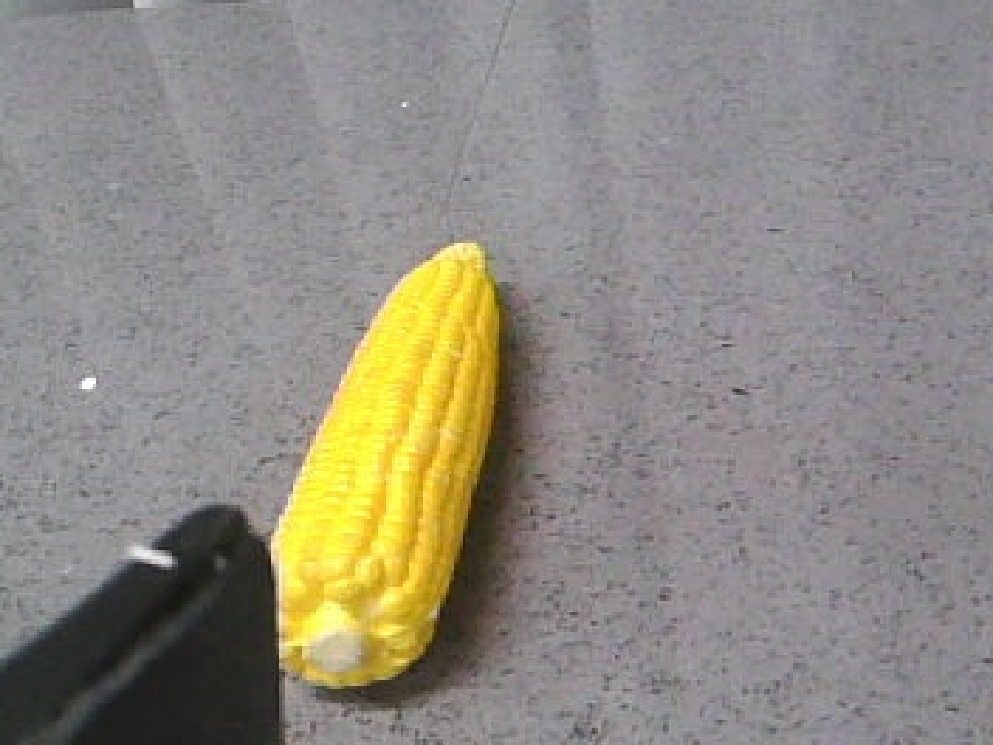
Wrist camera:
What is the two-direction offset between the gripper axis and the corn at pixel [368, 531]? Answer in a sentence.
The in-plane displacement from the gripper axis to the corn at pixel [368, 531] amounts to 0.074 metres left and 0.127 metres down.

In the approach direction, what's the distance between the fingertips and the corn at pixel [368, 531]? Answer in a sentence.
The forward offset of the corn at pixel [368, 531] from the gripper's fingertips along the gripper's pointing direction is 0.203 metres.

